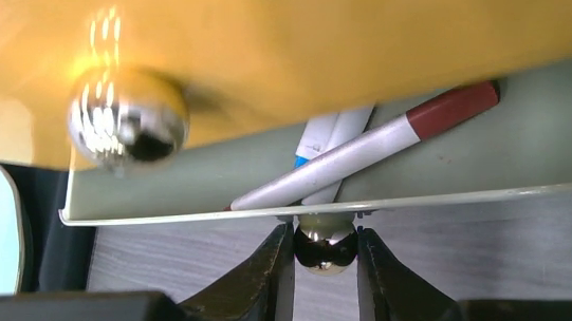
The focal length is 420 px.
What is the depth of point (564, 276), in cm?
15.8
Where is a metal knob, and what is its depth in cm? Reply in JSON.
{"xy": [128, 116], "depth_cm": 8.0}
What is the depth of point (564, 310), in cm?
3.4
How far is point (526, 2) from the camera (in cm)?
6.6
